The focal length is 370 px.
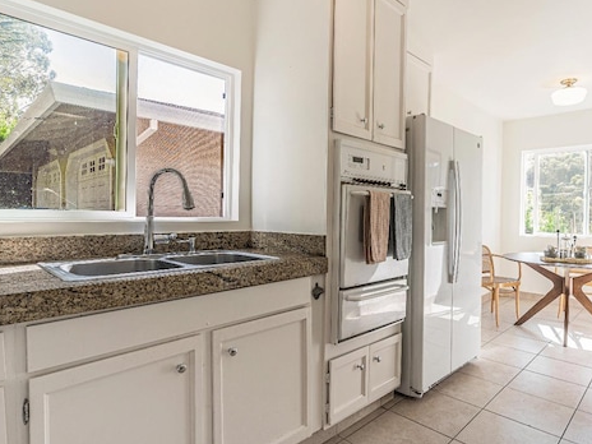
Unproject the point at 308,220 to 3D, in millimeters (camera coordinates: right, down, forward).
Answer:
(69, -12, 1902)

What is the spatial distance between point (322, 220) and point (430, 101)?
5.36 ft

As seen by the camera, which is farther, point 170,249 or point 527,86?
point 527,86

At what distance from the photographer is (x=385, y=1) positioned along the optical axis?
6.80ft

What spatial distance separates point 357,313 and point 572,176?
4.40 m

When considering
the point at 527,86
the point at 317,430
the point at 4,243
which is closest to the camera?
the point at 4,243

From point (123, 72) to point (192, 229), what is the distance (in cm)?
88

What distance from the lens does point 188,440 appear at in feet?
4.41

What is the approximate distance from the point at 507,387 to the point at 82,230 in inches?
108

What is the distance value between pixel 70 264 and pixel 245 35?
1609 mm

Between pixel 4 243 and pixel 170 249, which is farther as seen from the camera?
pixel 170 249

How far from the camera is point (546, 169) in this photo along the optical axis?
15.7ft

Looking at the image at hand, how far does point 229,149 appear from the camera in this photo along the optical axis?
2.30 metres

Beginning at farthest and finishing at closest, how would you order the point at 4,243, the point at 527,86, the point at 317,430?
the point at 527,86
the point at 317,430
the point at 4,243

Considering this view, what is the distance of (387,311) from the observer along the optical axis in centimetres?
206

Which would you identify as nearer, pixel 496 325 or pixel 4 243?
pixel 4 243

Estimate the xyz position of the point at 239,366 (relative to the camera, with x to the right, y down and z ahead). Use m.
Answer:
(-0.22, 0.57, 1.47)

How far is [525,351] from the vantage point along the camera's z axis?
307 centimetres

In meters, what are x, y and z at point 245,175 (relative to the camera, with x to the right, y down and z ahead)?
(-0.30, -0.29, 2.28)

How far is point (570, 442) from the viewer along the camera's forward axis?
182cm

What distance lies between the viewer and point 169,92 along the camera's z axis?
2102 mm

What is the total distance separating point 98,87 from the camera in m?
1.87

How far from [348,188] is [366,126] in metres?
0.41
